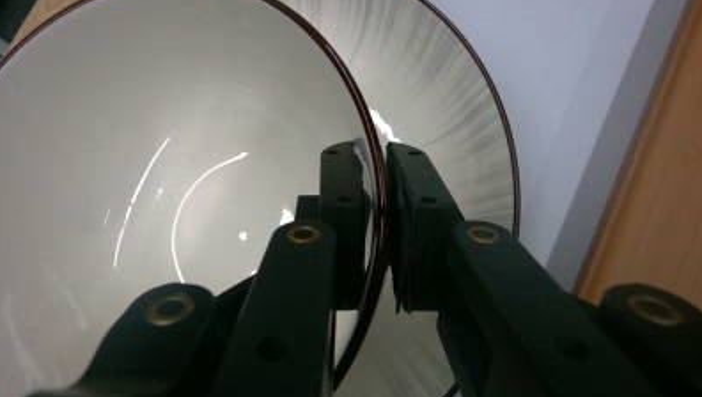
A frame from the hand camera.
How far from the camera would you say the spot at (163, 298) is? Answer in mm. 61
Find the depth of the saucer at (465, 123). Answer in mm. 123
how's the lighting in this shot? a bit dim, with some bright glare
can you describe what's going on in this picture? a dark gripper has its fingers on either side of the rim of a glossy, pale dish with a brown edge. another pale, brown-rimmed dish with grey streaks is right behind it. there's a plain pale surface and some wood-coloured material off to the right.
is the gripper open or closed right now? it's nearly closed, with the rim of a dish between its fingers.
